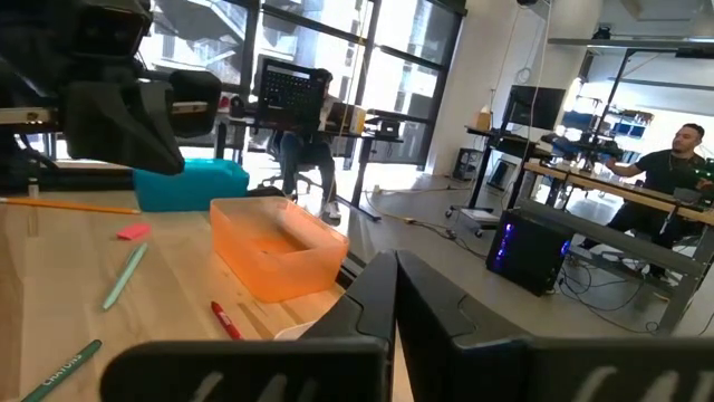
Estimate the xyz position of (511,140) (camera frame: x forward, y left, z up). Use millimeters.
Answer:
(3351, -1366, 568)

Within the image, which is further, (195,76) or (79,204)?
(79,204)

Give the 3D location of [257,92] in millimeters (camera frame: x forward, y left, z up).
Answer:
(2372, 706, 718)

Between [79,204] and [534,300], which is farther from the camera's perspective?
[534,300]

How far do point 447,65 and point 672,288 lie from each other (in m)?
3.671

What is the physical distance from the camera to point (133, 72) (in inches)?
12.32

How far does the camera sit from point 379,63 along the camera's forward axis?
442.9cm

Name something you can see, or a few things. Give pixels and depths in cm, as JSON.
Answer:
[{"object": "red crayon", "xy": [225, 319], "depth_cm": 37.5}]

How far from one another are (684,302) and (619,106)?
329.6 cm

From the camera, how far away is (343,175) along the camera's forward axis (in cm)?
417.8

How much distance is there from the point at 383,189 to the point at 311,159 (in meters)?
1.308

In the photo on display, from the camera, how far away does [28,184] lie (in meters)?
0.566

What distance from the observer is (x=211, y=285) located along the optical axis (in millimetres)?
437

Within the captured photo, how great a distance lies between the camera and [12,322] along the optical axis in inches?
12.57

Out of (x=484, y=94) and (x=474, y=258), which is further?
(x=484, y=94)

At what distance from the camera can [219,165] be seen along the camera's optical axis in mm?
680

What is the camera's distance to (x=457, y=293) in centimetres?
7.5

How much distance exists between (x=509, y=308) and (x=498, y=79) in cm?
371.8
